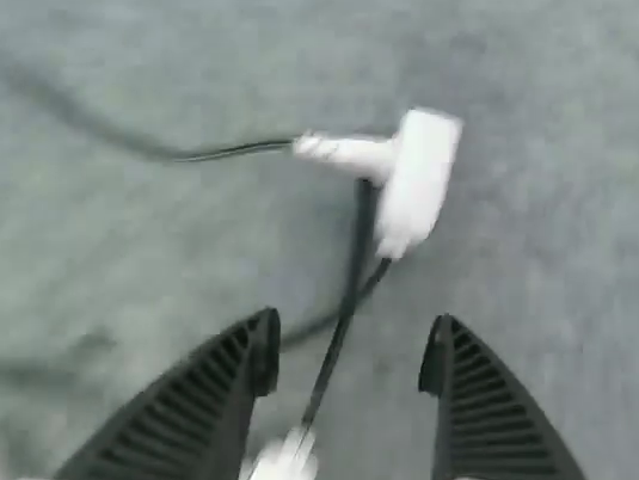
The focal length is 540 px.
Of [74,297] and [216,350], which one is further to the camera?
[74,297]

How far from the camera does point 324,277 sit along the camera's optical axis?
219mm

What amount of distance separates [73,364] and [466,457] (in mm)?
161

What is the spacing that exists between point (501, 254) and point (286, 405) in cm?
11.1

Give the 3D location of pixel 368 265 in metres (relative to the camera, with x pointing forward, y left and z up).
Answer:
(0.221, -0.020, -0.011)

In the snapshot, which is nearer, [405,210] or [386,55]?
[405,210]

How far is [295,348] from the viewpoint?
211mm

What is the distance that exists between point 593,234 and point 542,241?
0.082 ft

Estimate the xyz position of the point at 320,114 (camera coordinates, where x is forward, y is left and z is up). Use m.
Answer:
(0.237, -0.001, 0.055)

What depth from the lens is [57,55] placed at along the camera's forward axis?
0.23m

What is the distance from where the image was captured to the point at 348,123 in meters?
0.24

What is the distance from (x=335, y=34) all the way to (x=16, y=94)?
137mm

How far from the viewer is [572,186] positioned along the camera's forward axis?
0.812 feet

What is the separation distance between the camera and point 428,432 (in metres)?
0.21

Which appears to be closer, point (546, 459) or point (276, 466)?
point (546, 459)

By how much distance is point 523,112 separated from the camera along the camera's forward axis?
0.831 ft

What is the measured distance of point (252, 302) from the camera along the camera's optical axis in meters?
0.21

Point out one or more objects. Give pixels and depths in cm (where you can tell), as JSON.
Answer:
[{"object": "thin black cord", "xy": [345, 312]}, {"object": "white fitting", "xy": [339, 153], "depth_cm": 21.6}]
